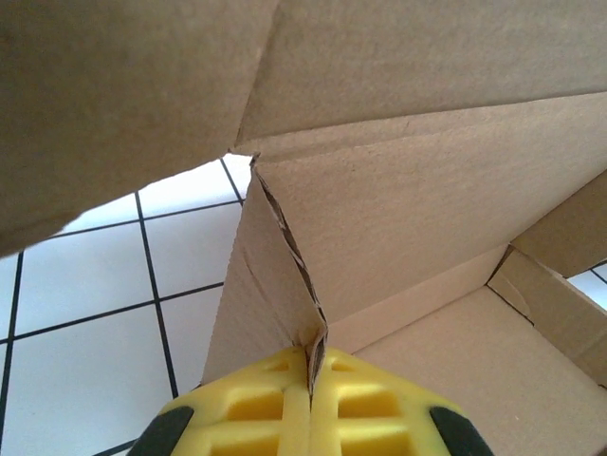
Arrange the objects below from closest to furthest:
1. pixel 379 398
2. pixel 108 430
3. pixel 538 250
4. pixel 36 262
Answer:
pixel 379 398 → pixel 108 430 → pixel 538 250 → pixel 36 262

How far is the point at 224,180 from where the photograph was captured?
0.418m

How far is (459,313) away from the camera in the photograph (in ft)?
0.988

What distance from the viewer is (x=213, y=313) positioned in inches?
11.58

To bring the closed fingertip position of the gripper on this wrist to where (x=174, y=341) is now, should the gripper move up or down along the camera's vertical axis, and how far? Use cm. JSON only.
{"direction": "down", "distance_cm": 4.7}

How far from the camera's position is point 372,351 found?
0.892 ft

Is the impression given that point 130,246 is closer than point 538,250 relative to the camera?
No

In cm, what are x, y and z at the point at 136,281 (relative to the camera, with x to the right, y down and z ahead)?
(-13.7, 4.3, 30.9)

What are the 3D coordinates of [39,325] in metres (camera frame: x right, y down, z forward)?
(-0.193, 0.070, 0.273)

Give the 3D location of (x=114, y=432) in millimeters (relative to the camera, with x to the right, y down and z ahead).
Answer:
(-115, 124, 227)

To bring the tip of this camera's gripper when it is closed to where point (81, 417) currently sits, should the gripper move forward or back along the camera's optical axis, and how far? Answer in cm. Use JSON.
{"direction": "forward", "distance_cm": 13.8}

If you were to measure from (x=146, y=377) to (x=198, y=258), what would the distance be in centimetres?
11.0

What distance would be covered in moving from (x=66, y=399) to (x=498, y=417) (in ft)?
0.925

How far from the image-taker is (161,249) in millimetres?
337

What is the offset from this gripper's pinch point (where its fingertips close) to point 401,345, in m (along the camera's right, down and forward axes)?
(0.072, 0.051, 0.182)

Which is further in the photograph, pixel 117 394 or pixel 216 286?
pixel 216 286

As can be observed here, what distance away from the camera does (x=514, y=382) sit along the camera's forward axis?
0.866 feet

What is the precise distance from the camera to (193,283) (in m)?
0.314

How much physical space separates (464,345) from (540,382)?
5.7 cm

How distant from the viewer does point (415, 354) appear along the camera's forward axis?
27.1 cm

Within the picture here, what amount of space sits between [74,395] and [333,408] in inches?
9.65

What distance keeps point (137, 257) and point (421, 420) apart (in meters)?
0.312

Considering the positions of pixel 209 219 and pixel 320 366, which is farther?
pixel 209 219

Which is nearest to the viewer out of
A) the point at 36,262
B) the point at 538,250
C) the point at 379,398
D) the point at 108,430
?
the point at 379,398

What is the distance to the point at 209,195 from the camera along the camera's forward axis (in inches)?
15.65

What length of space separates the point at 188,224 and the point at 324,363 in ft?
1.009

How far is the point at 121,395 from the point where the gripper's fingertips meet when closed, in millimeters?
205
